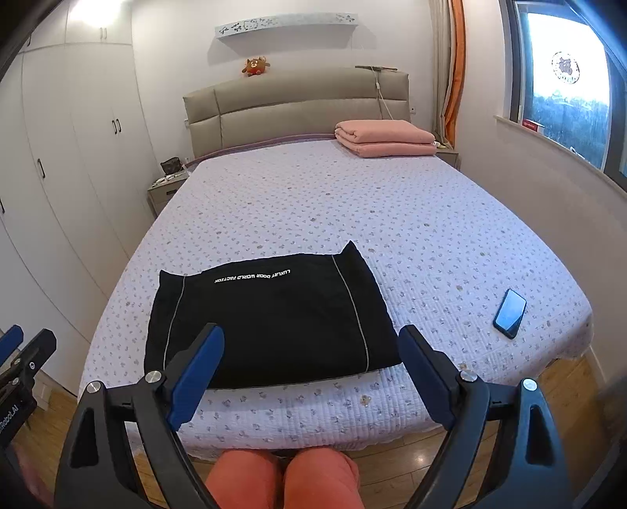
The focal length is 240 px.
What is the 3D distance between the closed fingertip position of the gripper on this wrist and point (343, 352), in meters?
0.257

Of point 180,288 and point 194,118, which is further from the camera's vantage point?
point 194,118

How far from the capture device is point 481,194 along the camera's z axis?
0.852m

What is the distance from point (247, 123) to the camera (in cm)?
167.8

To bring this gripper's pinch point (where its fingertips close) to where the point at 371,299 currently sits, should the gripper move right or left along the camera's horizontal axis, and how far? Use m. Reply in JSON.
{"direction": "right", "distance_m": 0.109}

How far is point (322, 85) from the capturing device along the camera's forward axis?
1577mm

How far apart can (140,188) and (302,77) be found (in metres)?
1.634

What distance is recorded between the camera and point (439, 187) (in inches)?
34.84

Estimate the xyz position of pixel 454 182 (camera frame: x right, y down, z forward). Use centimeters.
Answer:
(66.9, -37.1, 93.8)

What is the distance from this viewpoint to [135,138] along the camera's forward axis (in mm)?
1434

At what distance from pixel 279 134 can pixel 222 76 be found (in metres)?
0.856

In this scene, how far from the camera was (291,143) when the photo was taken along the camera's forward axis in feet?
5.358

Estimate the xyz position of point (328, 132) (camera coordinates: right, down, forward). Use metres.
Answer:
(0.140, -1.061, 1.759)

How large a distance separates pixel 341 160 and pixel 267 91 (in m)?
1.075

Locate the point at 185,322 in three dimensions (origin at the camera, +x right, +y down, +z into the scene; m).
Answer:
(-0.236, 0.113, 0.396)

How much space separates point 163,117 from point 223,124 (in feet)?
2.509

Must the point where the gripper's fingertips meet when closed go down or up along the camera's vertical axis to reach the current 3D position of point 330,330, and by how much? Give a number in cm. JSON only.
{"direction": "down", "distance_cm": 7.8}

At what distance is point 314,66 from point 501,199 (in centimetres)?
199.0

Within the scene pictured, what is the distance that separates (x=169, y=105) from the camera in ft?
5.388

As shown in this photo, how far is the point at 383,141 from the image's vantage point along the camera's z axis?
1315 millimetres

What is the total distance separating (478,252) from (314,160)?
93.7 cm

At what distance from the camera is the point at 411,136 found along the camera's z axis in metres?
1.349

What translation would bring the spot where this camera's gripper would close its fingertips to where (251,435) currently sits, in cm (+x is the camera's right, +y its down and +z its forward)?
(-9.9, 24.7, 17.6)

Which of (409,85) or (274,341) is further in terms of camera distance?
(409,85)

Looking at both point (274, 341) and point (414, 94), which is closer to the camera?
point (274, 341)
